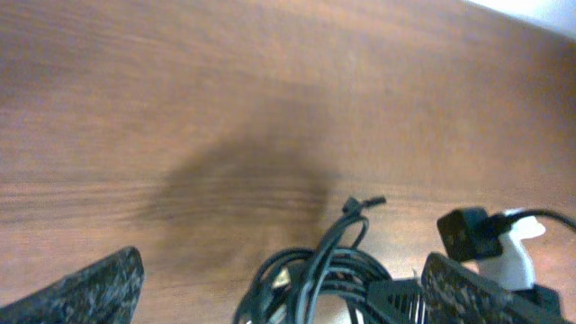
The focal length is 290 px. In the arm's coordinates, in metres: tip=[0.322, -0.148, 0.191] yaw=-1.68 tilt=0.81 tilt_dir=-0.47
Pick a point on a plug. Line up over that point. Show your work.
Plug: at (471, 246)
Where the gripper would land: (211, 254)
Gap right in the image ≈ 0.176 m
Gap up in the image ≈ 0.009 m
Image right, in the arm's axes = (cos(yaw), sin(yaw)) = (cos(-1.68), sin(-1.68)) = (-0.109, -0.994)
Image up, in the arm's axes = (-sin(yaw), cos(yaw)) = (0.994, -0.109)
Move = gap right × image right + gap up × image up = 0.176 × (-0.109, -0.994) + 0.009 × (0.994, -0.109) = (-0.010, -0.176) m
New position = tip + move = (0.322, -0.148) + (-0.010, -0.176) = (0.312, -0.324) m
Distance to move = √((-0.010)² + (-0.176)²) = 0.176 m
Lined up to begin with (within 0.02 m)? 0.176 ≥ 0.02, so no
